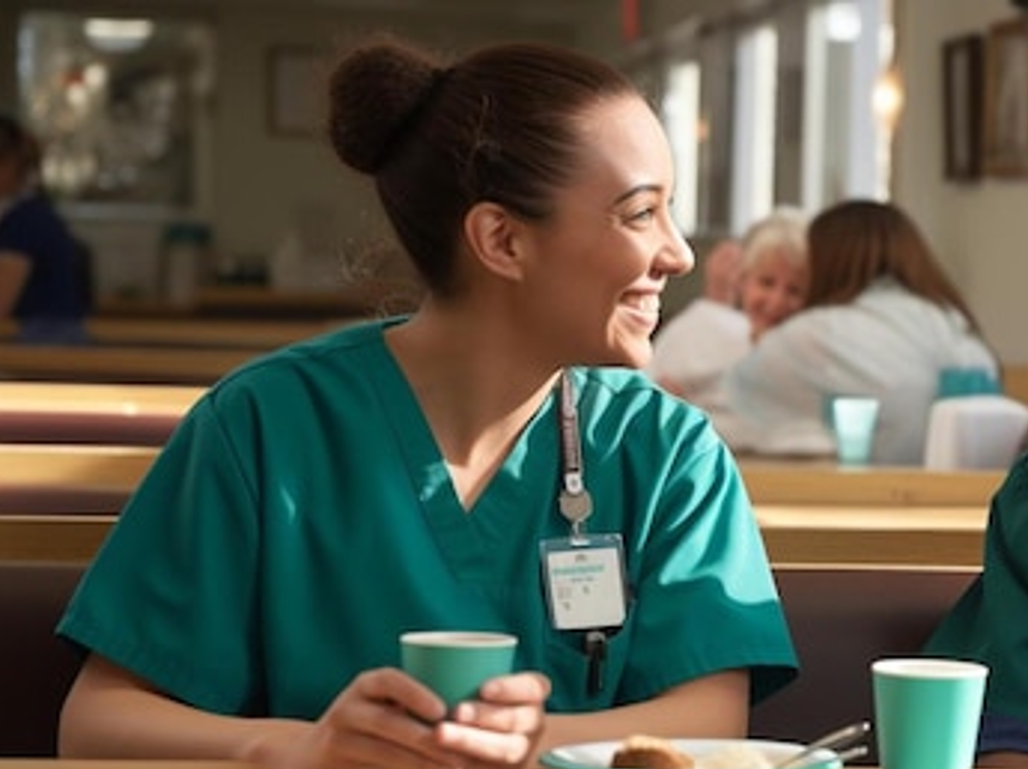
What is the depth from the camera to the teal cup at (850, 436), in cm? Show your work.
Opposite edges: (853, 396), (853, 466)
Actual size across the view ≈ 11.9 cm
Size in pixels = 466 − 396 = 70 px
Focal length ≈ 2750 px
Distance from the camera = focal length × actual size / size in pixels = 2750 × 11.9 / 70 = 467.5 cm
